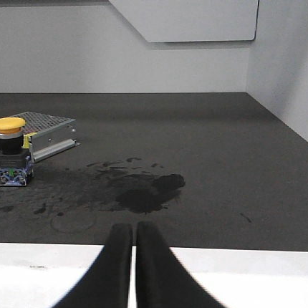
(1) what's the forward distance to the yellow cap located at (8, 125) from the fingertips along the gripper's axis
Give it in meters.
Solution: 0.284 meters.
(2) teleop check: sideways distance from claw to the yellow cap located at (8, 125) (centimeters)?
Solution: Left by 13.6 centimeters.
